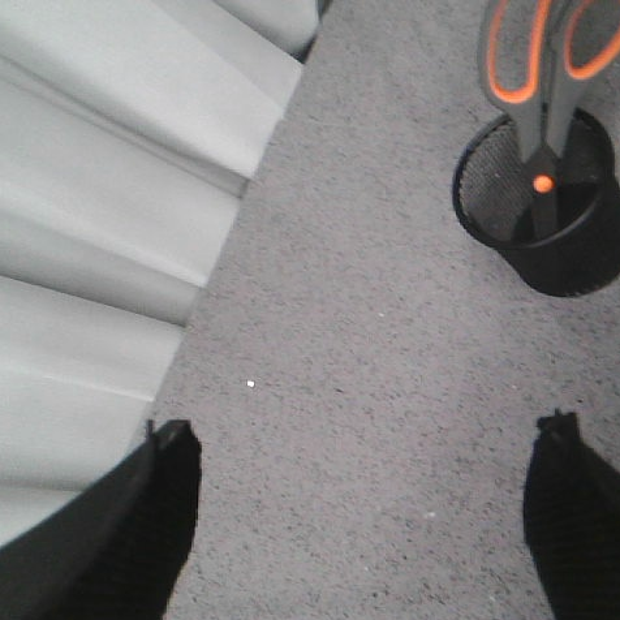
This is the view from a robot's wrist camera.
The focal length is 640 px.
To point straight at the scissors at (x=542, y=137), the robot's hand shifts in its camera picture up.
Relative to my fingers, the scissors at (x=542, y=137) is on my right.
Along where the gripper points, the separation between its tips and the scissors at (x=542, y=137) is 0.263 m.
